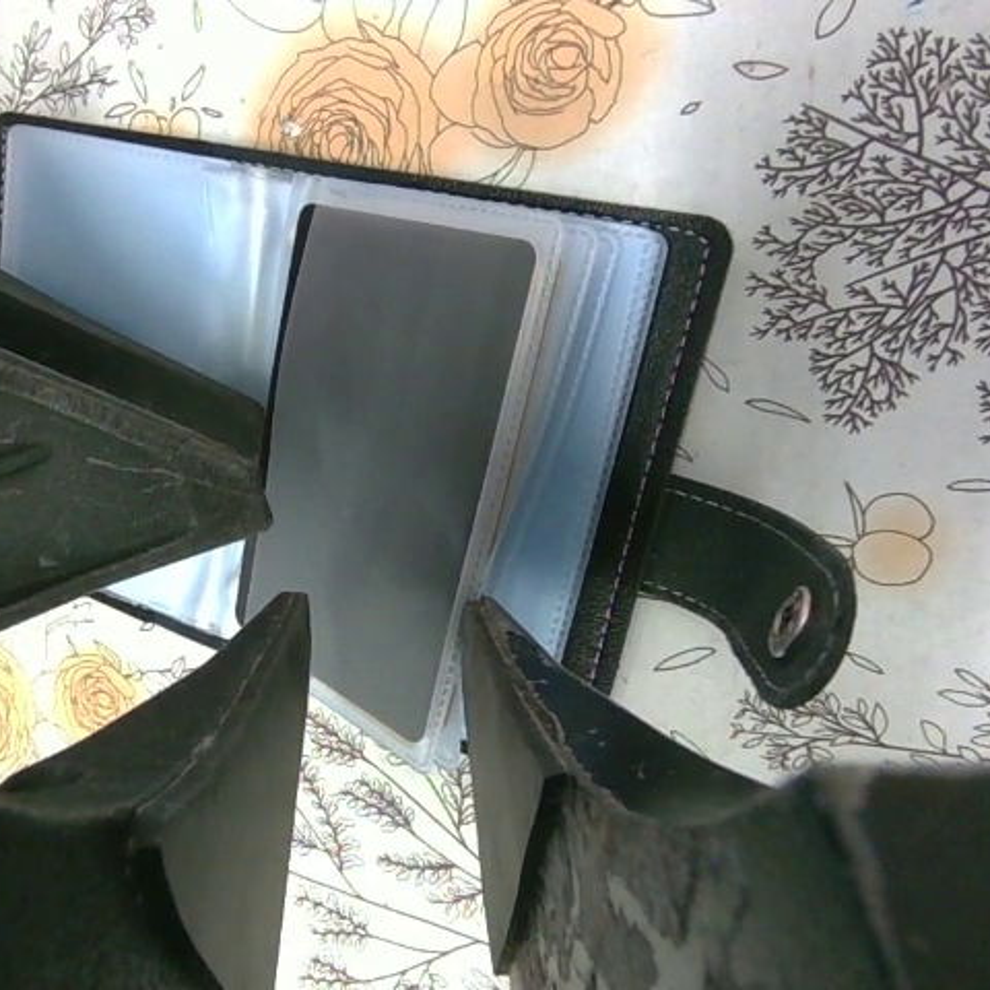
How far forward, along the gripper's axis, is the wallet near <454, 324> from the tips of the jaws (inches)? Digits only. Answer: 1.3
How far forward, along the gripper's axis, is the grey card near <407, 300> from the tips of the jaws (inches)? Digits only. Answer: 1.6
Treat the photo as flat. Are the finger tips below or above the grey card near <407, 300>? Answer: Below.
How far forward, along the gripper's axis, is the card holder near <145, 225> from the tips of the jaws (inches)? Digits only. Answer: 3.3
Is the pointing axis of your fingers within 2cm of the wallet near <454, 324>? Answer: No.
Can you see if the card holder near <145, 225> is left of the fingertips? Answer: Yes.
